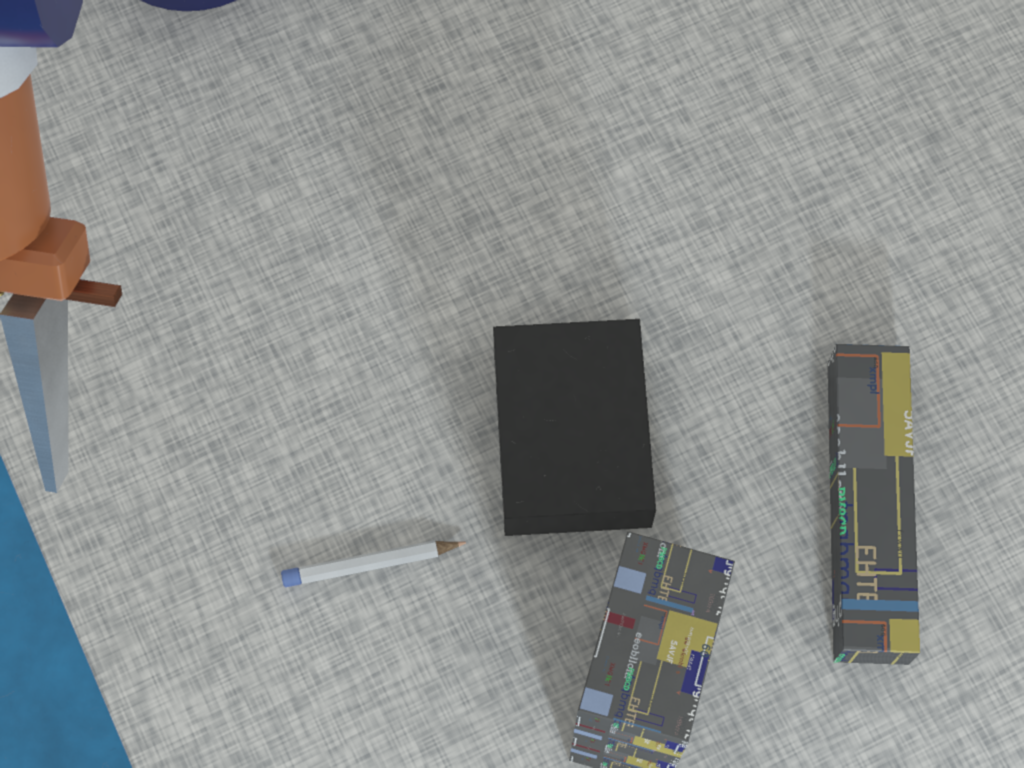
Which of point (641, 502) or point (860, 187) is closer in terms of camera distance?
point (641, 502)

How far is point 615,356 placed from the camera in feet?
4.09

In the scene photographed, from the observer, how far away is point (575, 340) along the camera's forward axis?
1.25 m

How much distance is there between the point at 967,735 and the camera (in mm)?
1209

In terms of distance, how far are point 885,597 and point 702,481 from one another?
0.457 feet

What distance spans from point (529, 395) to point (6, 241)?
48.8 cm

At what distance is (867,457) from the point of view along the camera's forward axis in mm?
1228

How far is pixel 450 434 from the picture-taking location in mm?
1273

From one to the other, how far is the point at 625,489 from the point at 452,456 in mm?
120

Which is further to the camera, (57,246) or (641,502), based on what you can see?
(641,502)

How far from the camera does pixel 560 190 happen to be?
132.9 centimetres

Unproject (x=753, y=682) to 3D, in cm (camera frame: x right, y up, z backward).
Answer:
(14.8, -18.3, -122.0)

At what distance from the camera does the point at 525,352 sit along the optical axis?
4.090 feet

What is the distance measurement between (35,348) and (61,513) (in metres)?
0.43

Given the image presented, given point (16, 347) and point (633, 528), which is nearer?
point (16, 347)

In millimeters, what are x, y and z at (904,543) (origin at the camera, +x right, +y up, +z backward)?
(239, -97, -1210)

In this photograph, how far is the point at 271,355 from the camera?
1.29m
